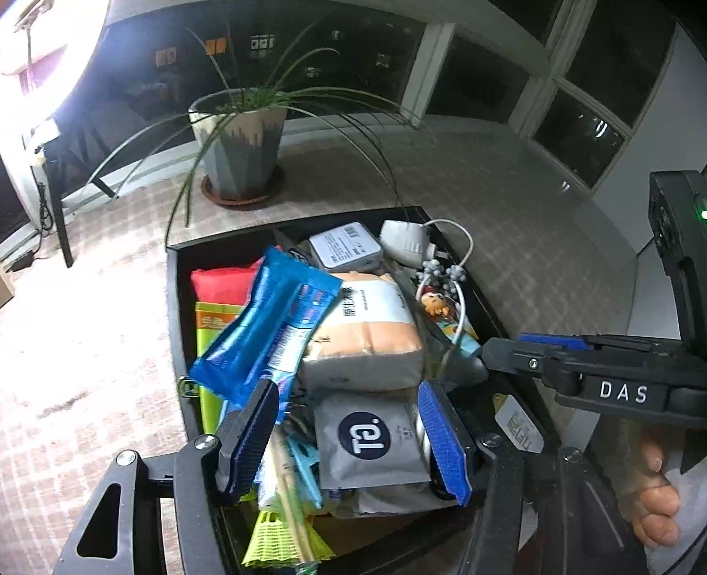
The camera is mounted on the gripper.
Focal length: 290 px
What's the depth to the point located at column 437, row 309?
Roughly 28.7 centimeters.
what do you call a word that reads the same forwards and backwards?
it's called a palindrome.
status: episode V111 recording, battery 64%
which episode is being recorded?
it's episode V111.
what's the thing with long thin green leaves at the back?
it's a potted plant with long, grassy leaves.
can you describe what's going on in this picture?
a black gripper with blue pads is reaching over a dark box crammed with packets, pouches and a white cable. the box sits on a pale checked surface near some windows, and it looks dark outside. there's a potted plant behind it and a bright light off to the left.
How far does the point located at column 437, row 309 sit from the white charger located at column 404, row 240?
Roughly 9.2 centimeters.
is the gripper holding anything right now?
no, its jaws are open and don't seem to be gripping anything.
